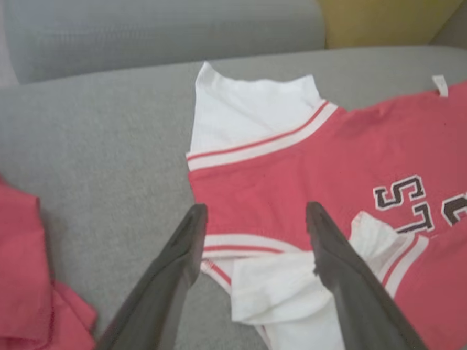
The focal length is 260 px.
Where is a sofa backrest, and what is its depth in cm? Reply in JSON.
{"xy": [155, 25], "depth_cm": 37.2}
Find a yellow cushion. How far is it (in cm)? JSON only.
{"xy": [381, 14], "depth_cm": 50.3}
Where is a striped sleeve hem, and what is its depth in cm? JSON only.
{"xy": [239, 245], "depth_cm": 17.9}
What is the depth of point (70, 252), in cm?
16.2
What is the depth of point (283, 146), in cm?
23.3
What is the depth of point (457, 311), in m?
0.19
